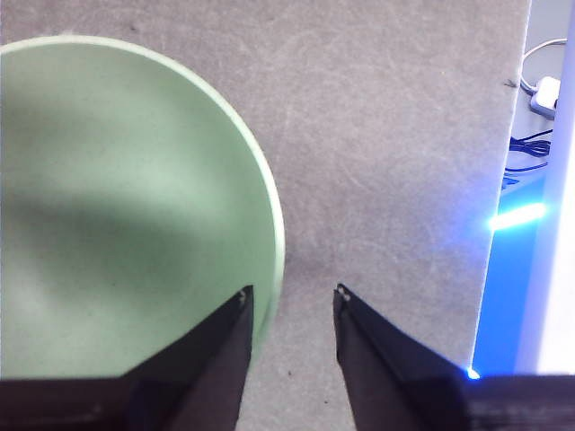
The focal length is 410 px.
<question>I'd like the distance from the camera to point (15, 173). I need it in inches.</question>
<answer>7.4in.</answer>
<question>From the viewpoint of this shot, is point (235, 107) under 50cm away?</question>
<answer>Yes.</answer>
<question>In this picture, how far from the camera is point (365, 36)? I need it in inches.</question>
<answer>10.7in.</answer>
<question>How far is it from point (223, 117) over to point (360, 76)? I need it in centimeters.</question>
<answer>14.0cm.</answer>
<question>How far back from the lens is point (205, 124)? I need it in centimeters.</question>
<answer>17.7cm.</answer>
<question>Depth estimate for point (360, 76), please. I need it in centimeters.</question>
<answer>27.0cm.</answer>
